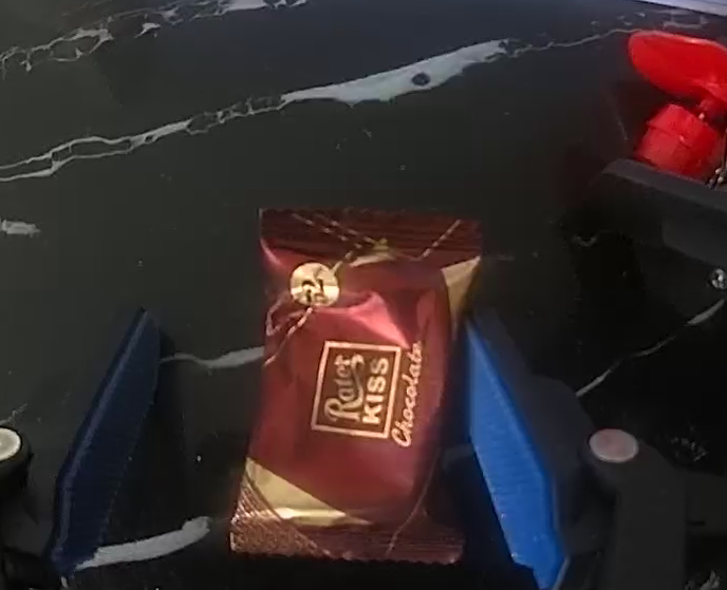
Question: Tell me the distance between the camera and pixel (x=554, y=56).
Answer: 154 mm

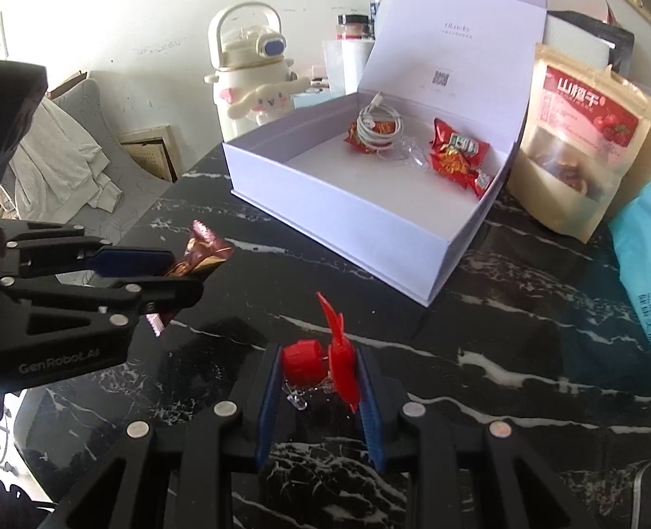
Question: Tell me the distance between the camera and pixel (x=417, y=48).
Answer: 291 mm

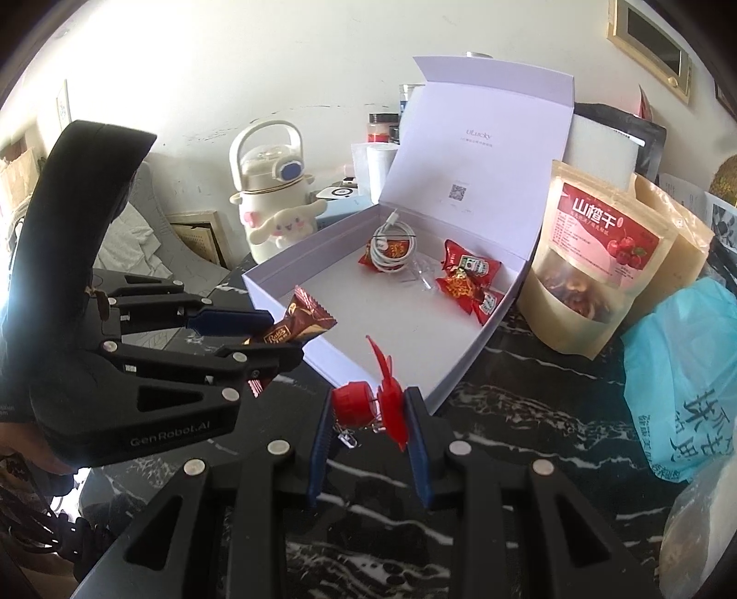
Question: Tell me the distance between the camera and pixel (x=172, y=211).
Answer: 841 mm

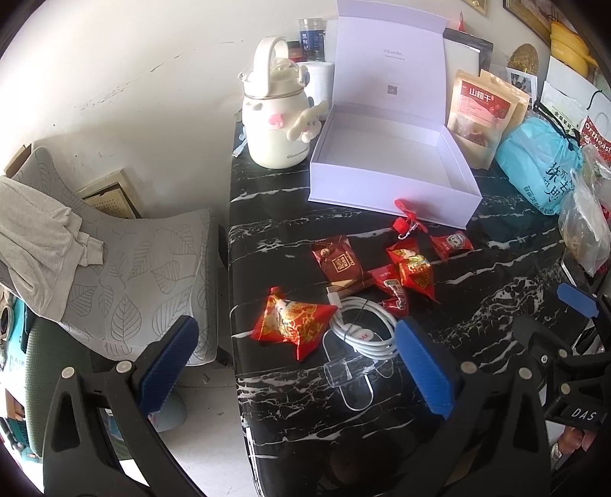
Question: Tell me the distance between the camera and pixel (x=194, y=66).
Answer: 423 mm

